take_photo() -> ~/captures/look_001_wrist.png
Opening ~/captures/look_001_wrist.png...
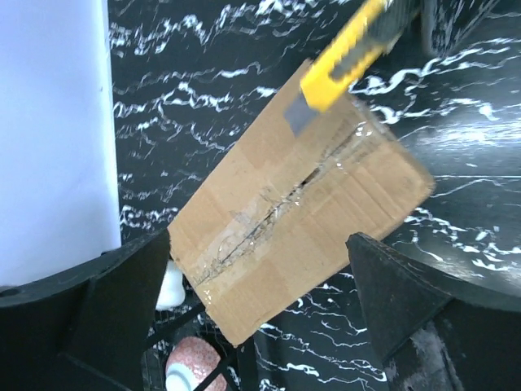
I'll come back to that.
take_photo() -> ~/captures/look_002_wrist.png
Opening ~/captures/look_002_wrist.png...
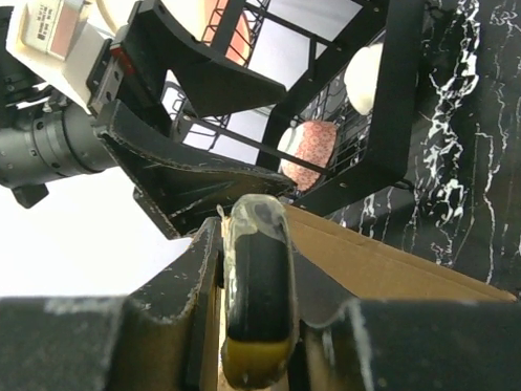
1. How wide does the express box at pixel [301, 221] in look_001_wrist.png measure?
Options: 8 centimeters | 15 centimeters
15 centimeters
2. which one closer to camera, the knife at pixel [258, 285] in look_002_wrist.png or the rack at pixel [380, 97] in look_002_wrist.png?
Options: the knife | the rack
the knife
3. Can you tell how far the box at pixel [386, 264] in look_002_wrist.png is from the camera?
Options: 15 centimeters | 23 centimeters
23 centimeters
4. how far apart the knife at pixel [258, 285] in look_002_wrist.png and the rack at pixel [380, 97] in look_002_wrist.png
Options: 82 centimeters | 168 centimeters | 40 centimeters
40 centimeters
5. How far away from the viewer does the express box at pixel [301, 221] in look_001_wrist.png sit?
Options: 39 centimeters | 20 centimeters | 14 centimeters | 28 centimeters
28 centimeters
